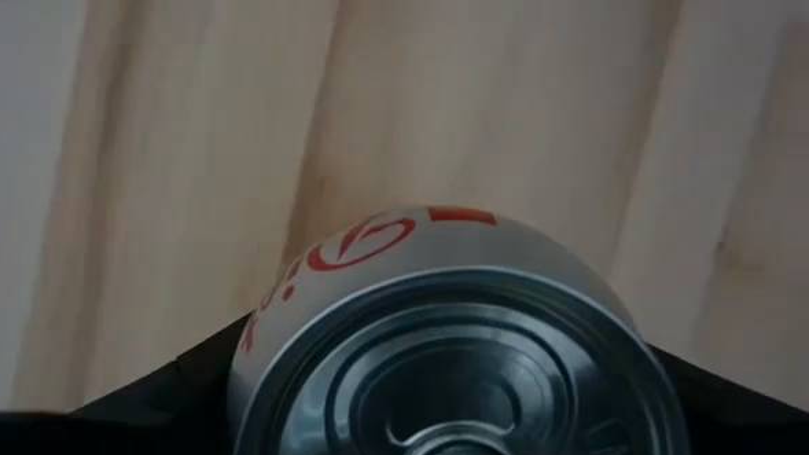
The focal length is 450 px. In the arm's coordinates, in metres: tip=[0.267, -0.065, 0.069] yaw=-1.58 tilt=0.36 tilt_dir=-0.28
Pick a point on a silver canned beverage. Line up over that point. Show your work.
Silver canned beverage: pixel (447, 371)
Where the gripper would land: (413, 329)
Error right in the picture ≈ -0.002 m
Error up in the picture ≈ 0.000 m
Picture right, in the arm's axes = (cos(yaw), sin(yaw)) = (cos(-1.58), sin(-1.58)) = (-0.009, -1.000)
Picture up, in the arm's axes = (-sin(yaw), cos(yaw)) = (1.000, -0.009)
Move = error right × picture right + error up × picture up = -0.002 × (-0.009, -1.000) + 0.000 × (1.000, -0.009) = (0.000, 0.002) m
Target = tip + move = (0.267, -0.065) + (0.000, 0.002) = (0.267, -0.063) m
Distance to move = √(0.000² + 0.002²) = 0.002 m
Lined up to begin with (within 0.02 m)? 0.002 < 0.02, so yes
